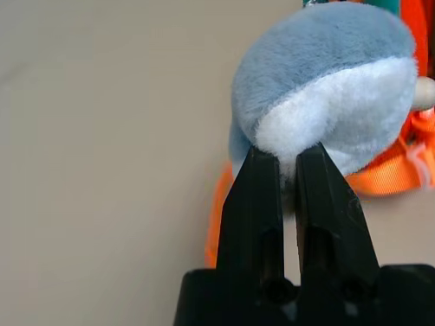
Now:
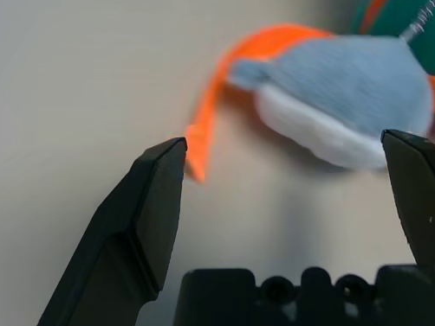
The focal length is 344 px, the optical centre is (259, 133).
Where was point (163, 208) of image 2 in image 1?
on the gripper
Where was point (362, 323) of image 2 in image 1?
on the gripper
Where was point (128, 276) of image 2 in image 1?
on the gripper
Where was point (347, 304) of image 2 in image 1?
on the gripper
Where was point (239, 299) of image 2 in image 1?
on the gripper
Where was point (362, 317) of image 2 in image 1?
on the gripper
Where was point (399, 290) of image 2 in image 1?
on the gripper
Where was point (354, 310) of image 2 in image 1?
on the gripper
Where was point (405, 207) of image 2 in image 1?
on the gripper
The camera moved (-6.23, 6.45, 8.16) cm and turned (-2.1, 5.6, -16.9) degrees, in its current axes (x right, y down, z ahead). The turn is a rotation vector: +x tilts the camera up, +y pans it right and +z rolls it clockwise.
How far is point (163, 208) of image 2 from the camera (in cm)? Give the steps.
Match in image 1: it moves with the camera, so can't triangulate
Depth by eye ≈ 9.7 cm
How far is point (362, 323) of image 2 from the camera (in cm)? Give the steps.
Match in image 1: it moves with the camera, so can't triangulate
Depth by eye ≈ 5.8 cm
